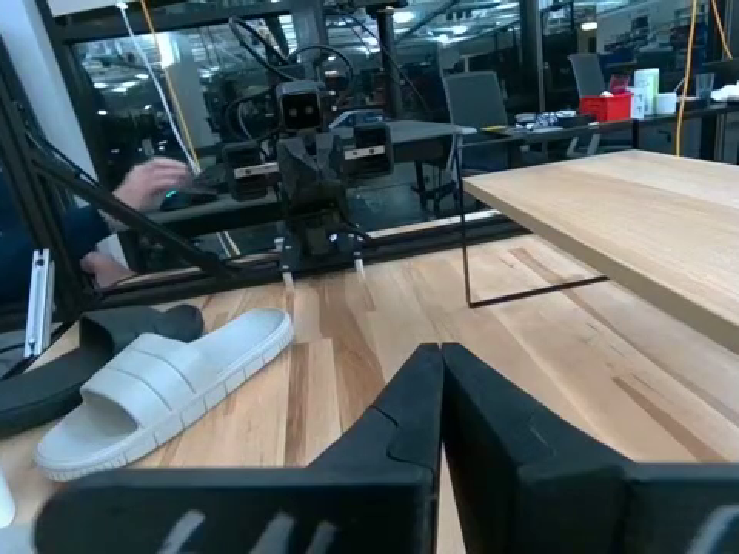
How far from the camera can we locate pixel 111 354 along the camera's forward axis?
1.725ft

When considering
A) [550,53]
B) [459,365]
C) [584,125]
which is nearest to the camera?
[459,365]

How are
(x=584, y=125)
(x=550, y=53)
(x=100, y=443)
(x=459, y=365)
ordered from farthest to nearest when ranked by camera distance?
(x=550, y=53), (x=584, y=125), (x=100, y=443), (x=459, y=365)

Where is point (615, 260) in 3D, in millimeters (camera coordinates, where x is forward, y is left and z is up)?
(246, -125, 8)

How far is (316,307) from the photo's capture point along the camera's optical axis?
25.17 inches

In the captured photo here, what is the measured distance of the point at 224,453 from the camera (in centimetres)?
39.6

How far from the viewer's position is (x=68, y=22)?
316.4 cm

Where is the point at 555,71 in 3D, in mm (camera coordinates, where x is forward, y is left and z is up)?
(3438, -1312, 1452)

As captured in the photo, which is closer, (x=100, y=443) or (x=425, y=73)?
(x=100, y=443)

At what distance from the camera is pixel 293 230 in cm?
76.2

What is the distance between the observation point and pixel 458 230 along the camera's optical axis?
81.8cm

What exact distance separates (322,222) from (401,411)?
2.261 feet

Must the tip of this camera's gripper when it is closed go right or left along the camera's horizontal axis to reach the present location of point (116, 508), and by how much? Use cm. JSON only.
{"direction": "left", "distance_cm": 3.5}

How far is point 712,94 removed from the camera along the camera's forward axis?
2.683 m

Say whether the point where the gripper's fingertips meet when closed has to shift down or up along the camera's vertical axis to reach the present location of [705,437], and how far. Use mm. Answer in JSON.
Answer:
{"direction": "down", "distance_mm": 89}

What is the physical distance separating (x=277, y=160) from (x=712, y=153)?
11.567ft

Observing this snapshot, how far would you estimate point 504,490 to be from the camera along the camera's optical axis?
0.202 feet

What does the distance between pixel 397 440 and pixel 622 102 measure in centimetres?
291.0

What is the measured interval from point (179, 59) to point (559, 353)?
3.414 metres

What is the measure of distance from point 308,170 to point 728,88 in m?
3.101

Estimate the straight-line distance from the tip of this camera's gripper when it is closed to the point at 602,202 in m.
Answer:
0.293

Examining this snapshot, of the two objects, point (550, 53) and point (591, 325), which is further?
point (550, 53)

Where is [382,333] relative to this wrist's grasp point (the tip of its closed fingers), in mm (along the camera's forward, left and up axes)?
(436, 2, -42)

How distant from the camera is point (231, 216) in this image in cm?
115.6

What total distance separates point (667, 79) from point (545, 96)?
2.950 feet

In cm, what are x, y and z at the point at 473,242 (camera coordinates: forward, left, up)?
(77.9, -16.5, 5.5)

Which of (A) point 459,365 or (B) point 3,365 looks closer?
(A) point 459,365
